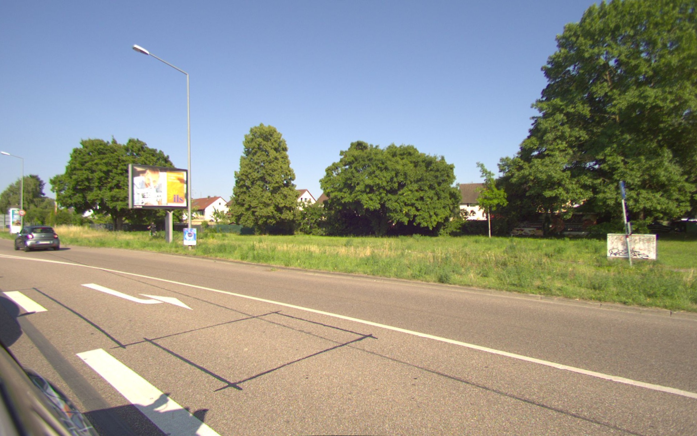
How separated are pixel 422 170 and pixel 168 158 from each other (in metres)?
44.1

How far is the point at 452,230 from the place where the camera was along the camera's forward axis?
44.5 metres

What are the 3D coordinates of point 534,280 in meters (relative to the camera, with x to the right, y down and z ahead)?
(4.49, 1.46, 8.52)

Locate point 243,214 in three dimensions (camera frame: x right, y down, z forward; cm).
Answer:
(-1298, -30, 4738)

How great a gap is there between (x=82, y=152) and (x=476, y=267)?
6085 centimetres

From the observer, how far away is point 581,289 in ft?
25.3

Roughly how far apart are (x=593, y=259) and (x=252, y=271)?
13138mm

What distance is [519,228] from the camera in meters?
42.7

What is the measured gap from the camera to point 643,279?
7565mm

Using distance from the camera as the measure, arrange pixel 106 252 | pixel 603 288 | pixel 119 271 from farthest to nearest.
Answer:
1. pixel 106 252
2. pixel 119 271
3. pixel 603 288

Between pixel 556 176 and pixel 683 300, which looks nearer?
pixel 683 300

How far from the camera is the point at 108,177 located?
5355 centimetres

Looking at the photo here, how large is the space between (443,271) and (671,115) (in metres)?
30.1

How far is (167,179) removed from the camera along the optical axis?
2528 cm

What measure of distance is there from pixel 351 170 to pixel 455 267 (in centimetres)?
2643

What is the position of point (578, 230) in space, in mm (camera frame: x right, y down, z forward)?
(27034, 1553, 41584)

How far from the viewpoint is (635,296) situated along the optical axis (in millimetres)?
6864

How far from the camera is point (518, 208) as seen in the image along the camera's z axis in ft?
134

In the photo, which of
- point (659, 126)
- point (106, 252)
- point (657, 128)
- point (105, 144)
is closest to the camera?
point (106, 252)

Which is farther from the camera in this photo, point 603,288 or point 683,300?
point 603,288

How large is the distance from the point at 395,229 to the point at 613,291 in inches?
1417

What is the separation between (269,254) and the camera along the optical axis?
14237mm

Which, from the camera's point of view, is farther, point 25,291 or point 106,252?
point 106,252
